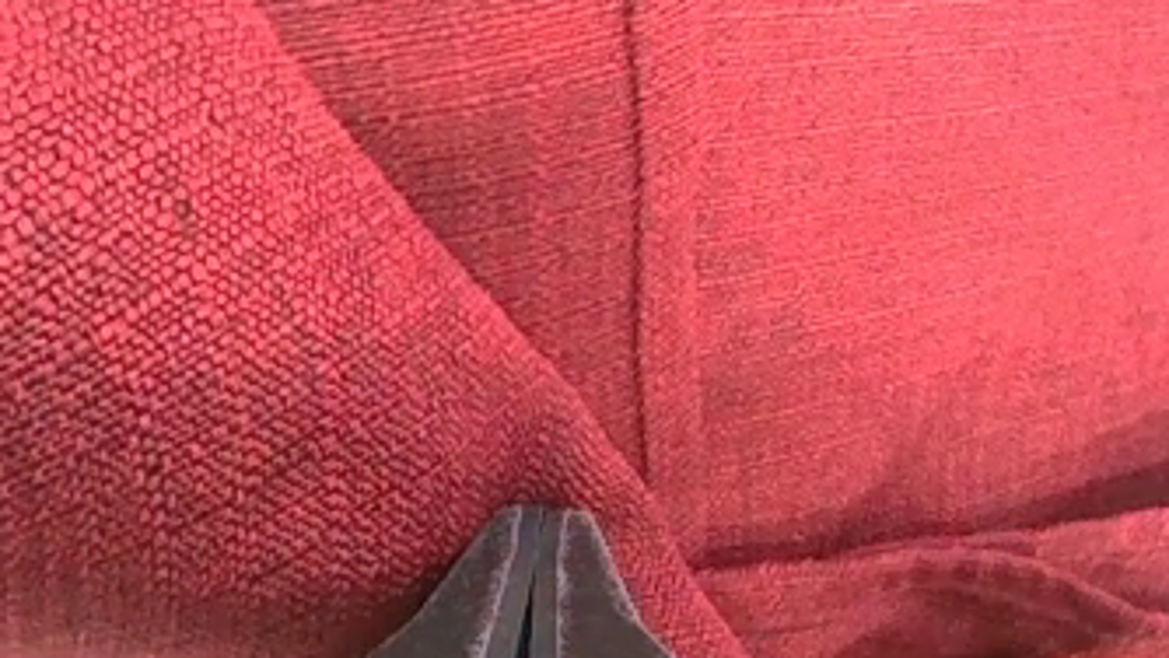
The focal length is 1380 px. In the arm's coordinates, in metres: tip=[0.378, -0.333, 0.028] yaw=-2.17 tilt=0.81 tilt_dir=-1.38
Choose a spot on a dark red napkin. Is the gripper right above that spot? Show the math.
Dark red napkin: pixel (677, 22)
Going straight down, the gripper lands at: (483, 508)
Offset right in the image ~ 0.025 m
Offset up in the image ~ 0.054 m
Image right, in the arm's axes = (cos(yaw), sin(yaw)) = (cos(-2.17), sin(-2.17)) = (-0.564, -0.826)
Image up, in the arm's axes = (-sin(yaw), cos(yaw)) = (0.826, -0.564)
Move = offset right * image right + offset up * image up = 0.025 * (-0.564, -0.826) + 0.054 * (0.826, -0.564) = (0.031, -0.051) m
Goal = tip + move = (0.378, -0.333) + (0.031, -0.051) = (0.409, -0.384) m
Length of the move = sqrt(0.031**2 + (-0.051)**2) = 0.060 m
Lined up (within 0.02 m)? 0.060 >= 0.02, so no
